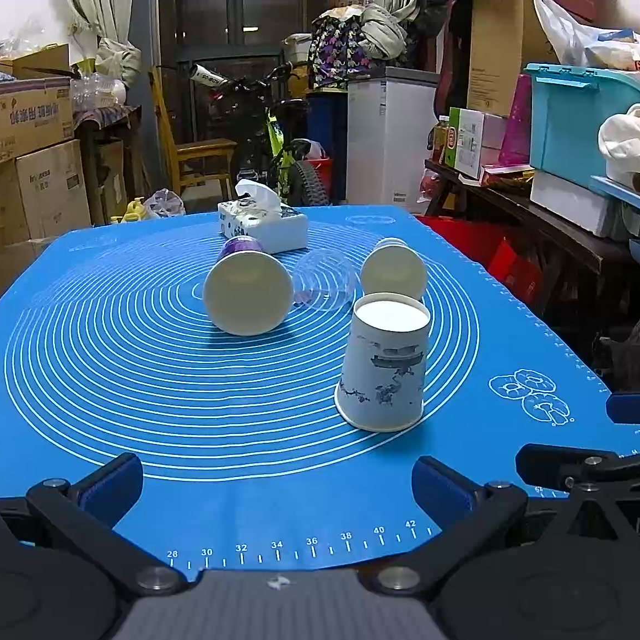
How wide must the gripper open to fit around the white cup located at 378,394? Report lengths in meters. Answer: 0.055 m
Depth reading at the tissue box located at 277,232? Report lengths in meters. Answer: 0.527 m
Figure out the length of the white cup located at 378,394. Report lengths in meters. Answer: 0.095 m
